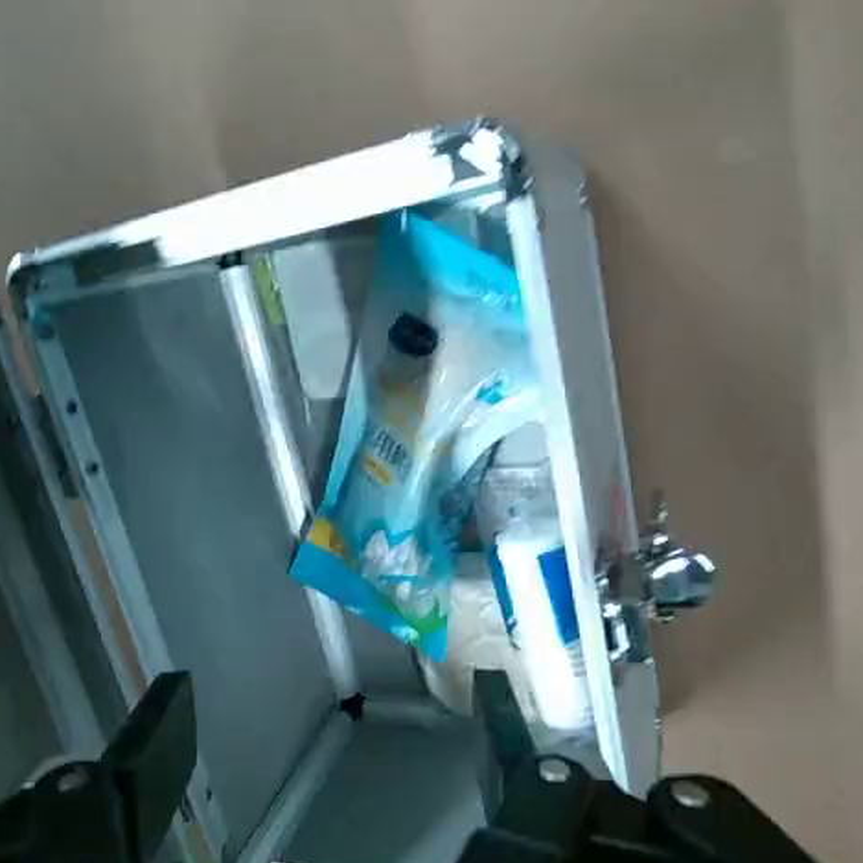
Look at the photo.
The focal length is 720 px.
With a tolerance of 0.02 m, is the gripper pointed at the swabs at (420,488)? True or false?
False.
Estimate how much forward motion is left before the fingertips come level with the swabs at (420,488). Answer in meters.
0.139
